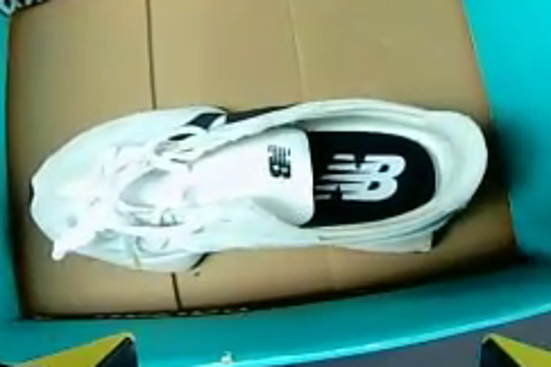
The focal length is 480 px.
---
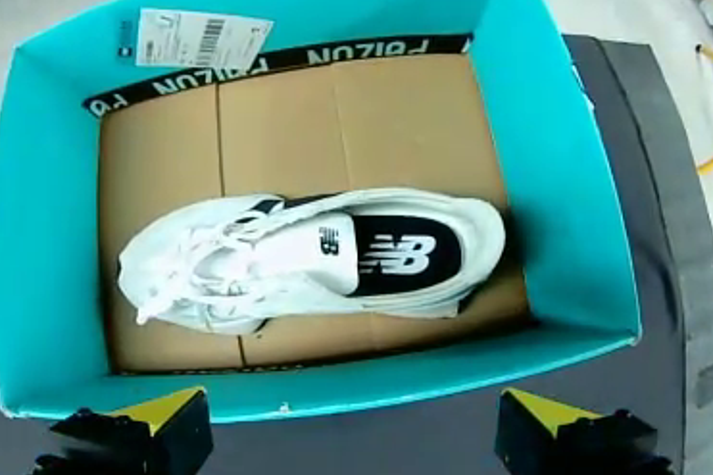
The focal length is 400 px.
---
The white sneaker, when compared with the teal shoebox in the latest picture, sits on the left.
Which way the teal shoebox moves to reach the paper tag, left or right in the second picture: left.
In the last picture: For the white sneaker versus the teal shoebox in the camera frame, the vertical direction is down.
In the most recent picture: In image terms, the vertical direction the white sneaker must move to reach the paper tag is up.
